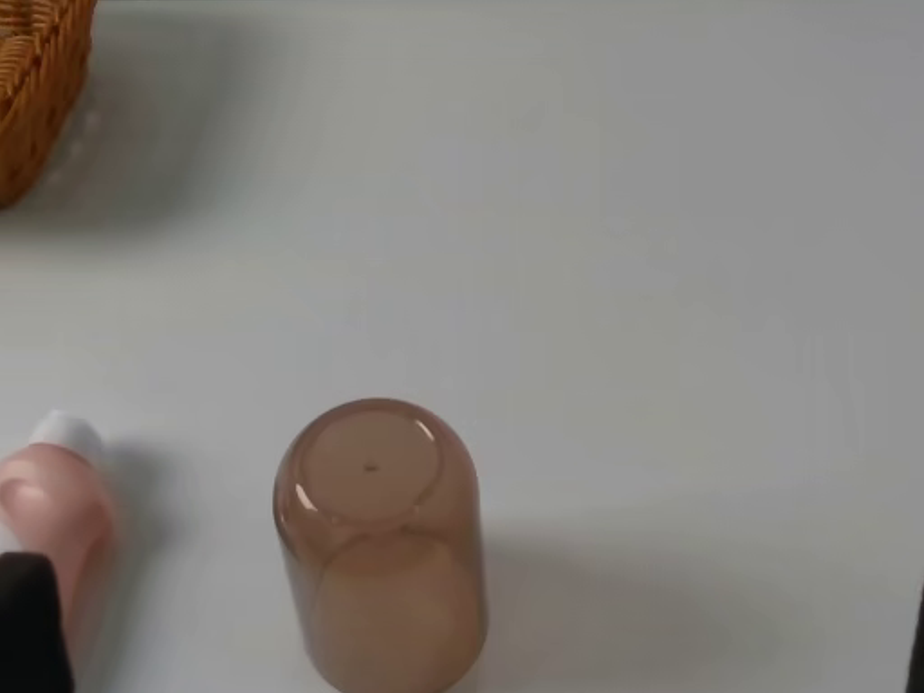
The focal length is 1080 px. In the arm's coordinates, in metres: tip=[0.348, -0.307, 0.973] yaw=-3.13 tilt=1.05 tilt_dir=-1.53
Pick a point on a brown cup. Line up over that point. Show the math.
Brown cup: pixel (381, 545)
Where the gripper would land: below the image
Offset right in the image ≈ -0.032 m
Offset up in the image ≈ 0.087 m
Image right, in the arm's axes = (cos(yaw), sin(yaw)) = (cos(-3.13), sin(-3.13)) = (-1.000, -0.012)
Image up, in the arm's axes = (-sin(yaw), cos(yaw)) = (0.012, -1.000)
Move = offset right × image right + offset up × image up = -0.032 × (-1.000, -0.012) + 0.087 × (0.012, -1.000) = (0.033, -0.087) m
Target = tip + move = (0.348, -0.307) + (0.033, -0.087) = (0.381, -0.394) m
Length of the move = √(0.033² + (-0.087)²) = 0.093 m
Lined up before the move (within 0.02 m)? 0.093 ≥ 0.02, so no
